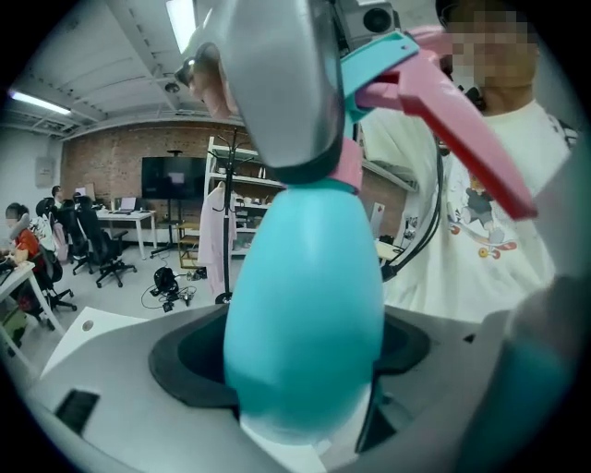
Am I right that the surface at column 415, row 299 is closer to the camera than the surface at column 276, row 227, or not? (yes/no)
no
How far off is the surface at column 256, row 215 from whoever took this picture (cm)? Just the number.
282.3
From the camera's point of view, is the surface at column 304, row 209 more than 11cm away? (yes/no)
no
Can you see whether the surface at column 387, row 194 or the spray bottle at column 305, row 315 is farther from the camera?
surface at column 387, row 194
Along the viewing direction, how far away is the surface at column 246, row 280 (cm)? Just the number.
6.9
need distance the surface at column 276, row 227 to the spray bottle at column 305, row 315
(in cm) Just the number.
4.3
What is the depth value of the surface at column 254, row 296 (cm)? Just the number.
6.1
